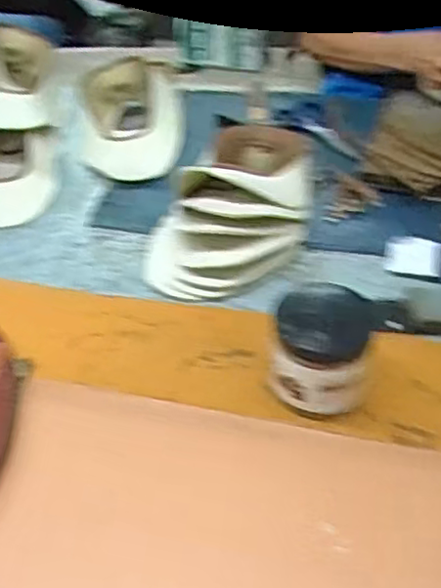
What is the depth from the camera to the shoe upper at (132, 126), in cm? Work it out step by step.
Edge pixels: (133, 55), (133, 182)
Actual size parallel to the image plane ≈ 19.9 cm
Size in pixels = 182 - 55 = 127 px
Focal length ≈ 660 px
Depth = focal length · actual size / size in pixels = 660 · 19.9 / 127 = 103.4 cm
